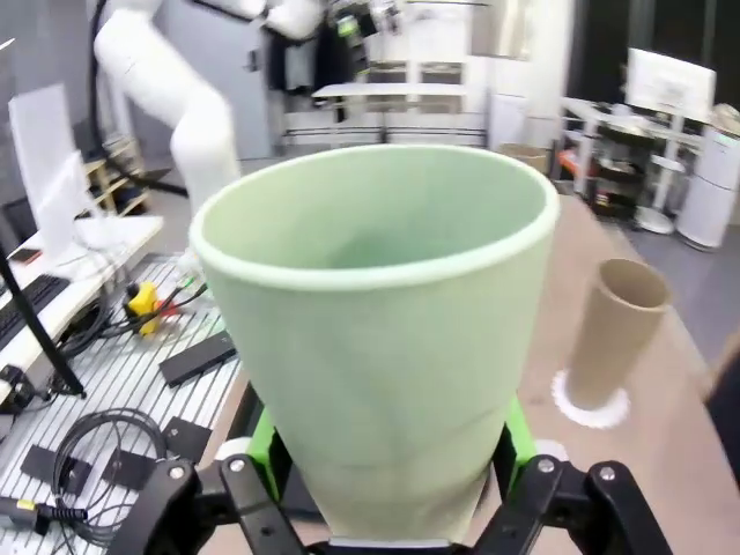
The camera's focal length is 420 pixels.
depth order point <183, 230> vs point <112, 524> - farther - point <183, 230>
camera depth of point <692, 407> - 15.2 inches
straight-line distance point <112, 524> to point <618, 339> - 26.2 inches
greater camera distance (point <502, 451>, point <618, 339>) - point <618, 339>
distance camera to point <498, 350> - 2.8 inches
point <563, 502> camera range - 3.3 inches
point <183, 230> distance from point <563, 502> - 117.8 inches
